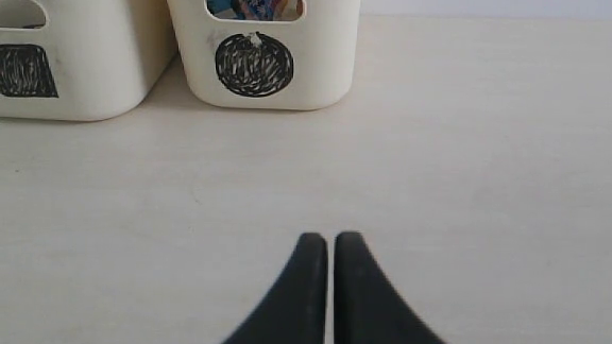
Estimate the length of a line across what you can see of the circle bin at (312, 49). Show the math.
True span ≈ 15.8 cm
Opposite edges: (168, 3), (360, 3)
Apparent span = 360 − 168 = 192 px
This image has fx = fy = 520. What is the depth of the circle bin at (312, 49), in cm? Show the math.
Distance from the camera = focal length × true span / apparent span = 520 × 15.8 / 192 = 42.8 cm
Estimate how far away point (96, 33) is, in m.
0.42
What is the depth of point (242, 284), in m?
0.33
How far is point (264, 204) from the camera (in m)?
0.38
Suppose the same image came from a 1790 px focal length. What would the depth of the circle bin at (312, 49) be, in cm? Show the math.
Distance from the camera = focal length × true span / apparent span = 1790 × 15.8 / 192 = 147.3 cm
